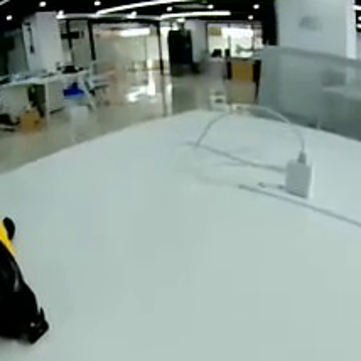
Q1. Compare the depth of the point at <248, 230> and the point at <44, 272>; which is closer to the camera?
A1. The point at <44, 272>.

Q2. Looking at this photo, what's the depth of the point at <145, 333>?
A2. 267 millimetres.

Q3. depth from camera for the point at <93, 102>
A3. 5078 millimetres.

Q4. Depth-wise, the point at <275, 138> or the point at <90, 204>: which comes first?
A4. The point at <90, 204>.

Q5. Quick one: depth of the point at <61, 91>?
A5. 4810 millimetres.

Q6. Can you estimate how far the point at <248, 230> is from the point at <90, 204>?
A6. 225 millimetres.

